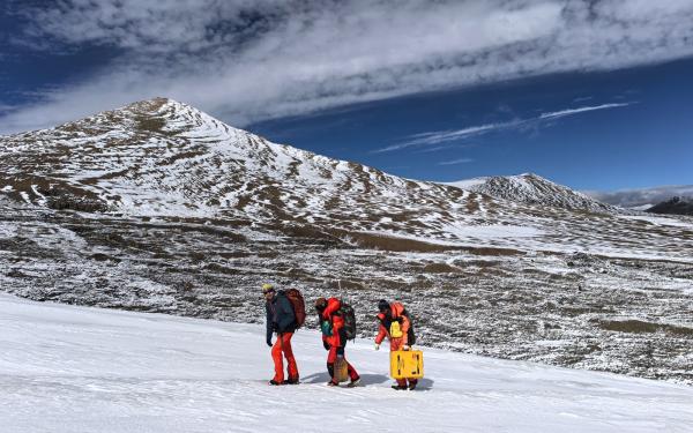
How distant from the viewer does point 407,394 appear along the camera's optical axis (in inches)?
612

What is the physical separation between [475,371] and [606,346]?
39.0 feet

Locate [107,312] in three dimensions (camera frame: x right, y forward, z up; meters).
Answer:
(-13.52, 31.70, -5.44)

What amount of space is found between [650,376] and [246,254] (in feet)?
169

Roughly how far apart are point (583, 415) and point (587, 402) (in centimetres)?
219

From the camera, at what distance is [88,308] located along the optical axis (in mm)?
32750

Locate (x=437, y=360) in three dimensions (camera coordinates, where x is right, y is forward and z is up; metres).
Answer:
(4.01, 24.73, -6.39)

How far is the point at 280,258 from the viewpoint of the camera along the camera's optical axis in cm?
6750

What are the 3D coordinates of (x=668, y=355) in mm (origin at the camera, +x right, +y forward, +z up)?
(16594, 28844, -7150)

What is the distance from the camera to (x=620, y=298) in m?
47.9

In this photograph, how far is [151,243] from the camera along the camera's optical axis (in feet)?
236

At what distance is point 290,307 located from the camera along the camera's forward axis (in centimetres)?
1545

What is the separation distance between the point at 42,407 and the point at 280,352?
6.67 m

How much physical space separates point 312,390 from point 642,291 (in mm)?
46733

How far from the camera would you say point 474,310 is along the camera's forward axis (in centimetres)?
4178

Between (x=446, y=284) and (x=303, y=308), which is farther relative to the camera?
(x=446, y=284)

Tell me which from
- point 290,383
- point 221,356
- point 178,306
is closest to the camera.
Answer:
point 290,383

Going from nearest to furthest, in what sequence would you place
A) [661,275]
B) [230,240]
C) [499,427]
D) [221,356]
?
[499,427] → [221,356] → [661,275] → [230,240]

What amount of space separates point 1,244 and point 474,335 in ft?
175

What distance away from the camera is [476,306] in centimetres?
4334

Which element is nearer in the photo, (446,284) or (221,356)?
(221,356)

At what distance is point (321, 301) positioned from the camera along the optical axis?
15688 millimetres
